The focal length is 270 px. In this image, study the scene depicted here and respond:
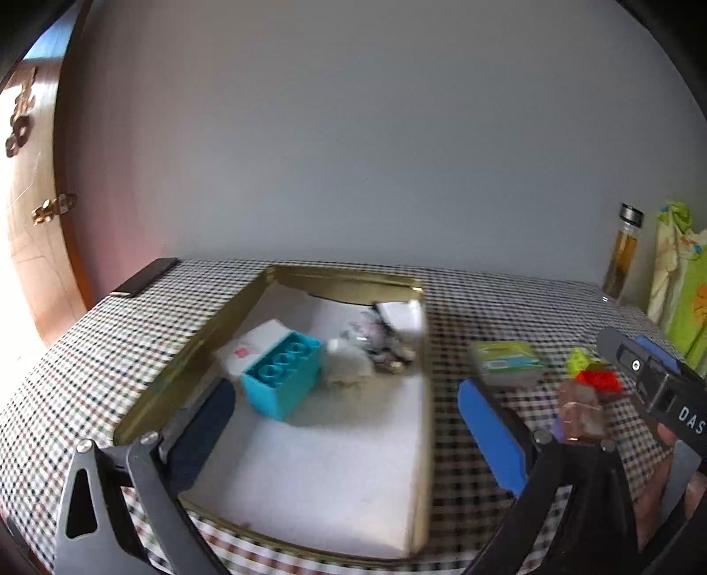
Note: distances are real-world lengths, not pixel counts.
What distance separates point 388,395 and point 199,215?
19.76 inches

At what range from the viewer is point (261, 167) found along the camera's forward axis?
0.426 metres

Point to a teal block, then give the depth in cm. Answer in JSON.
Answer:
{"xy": [283, 376], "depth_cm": 18.4}

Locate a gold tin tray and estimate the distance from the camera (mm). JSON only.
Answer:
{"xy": [208, 336], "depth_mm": 226}

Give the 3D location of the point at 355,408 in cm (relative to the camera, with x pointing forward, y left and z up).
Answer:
(20.3, -0.8, -8.4)

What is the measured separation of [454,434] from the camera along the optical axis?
0.184 m

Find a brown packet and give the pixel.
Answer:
(581,416)

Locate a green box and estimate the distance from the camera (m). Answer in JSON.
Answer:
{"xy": [508, 363], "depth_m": 0.215}

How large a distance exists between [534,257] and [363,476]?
50.8 centimetres

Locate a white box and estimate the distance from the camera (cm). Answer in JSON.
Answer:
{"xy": [252, 345], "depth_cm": 22.5}

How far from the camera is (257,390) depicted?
178 mm

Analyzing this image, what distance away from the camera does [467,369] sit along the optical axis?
248mm

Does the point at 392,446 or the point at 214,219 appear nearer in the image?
the point at 392,446

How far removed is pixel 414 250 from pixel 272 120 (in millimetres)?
347

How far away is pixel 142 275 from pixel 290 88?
443 mm

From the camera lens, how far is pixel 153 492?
3.9 centimetres

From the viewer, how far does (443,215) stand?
17.01 inches

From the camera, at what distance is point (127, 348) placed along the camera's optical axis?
253 millimetres

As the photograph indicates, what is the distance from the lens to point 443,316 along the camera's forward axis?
33.1cm

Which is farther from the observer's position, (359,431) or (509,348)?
(509,348)

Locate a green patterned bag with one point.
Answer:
[681,292]

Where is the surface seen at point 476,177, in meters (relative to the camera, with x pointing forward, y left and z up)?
(0.389, -0.225, 0.215)

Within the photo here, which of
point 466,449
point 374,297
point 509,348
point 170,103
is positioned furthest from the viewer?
point 170,103
